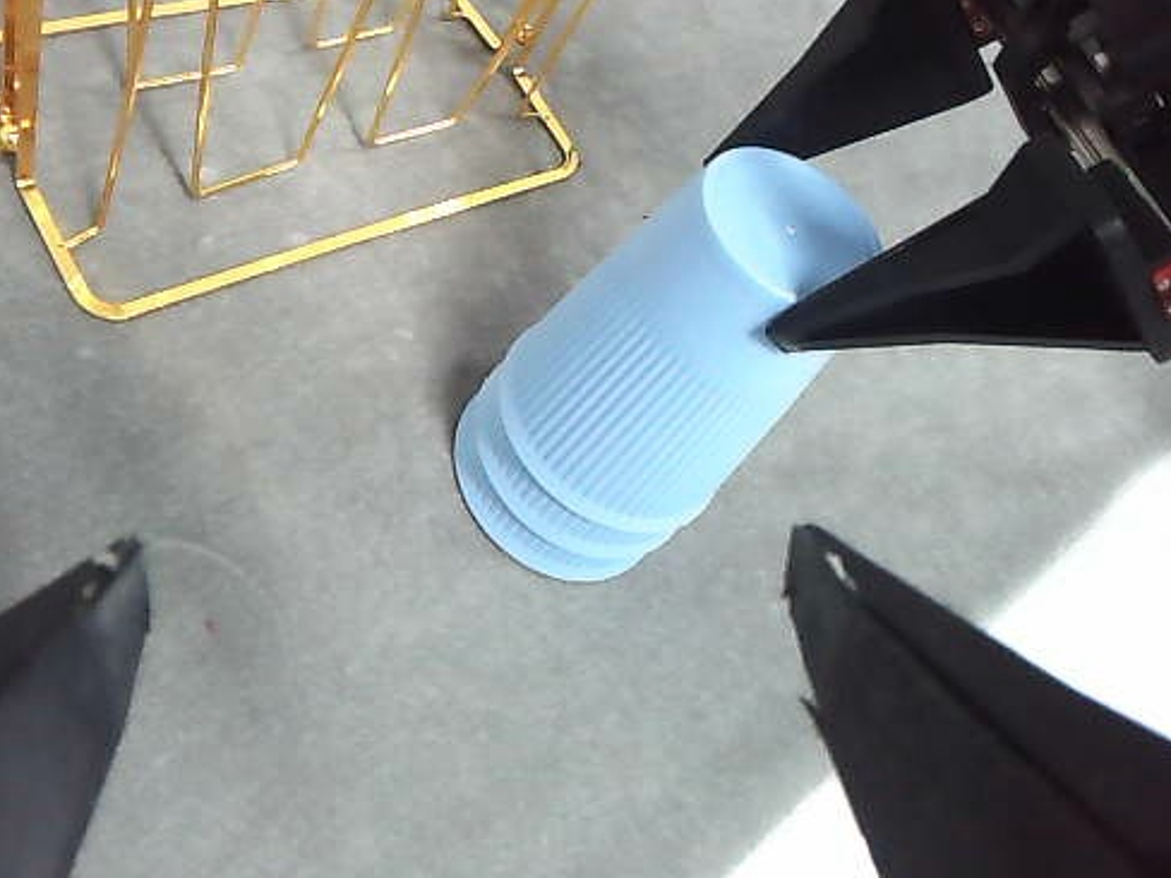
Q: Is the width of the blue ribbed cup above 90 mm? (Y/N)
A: N
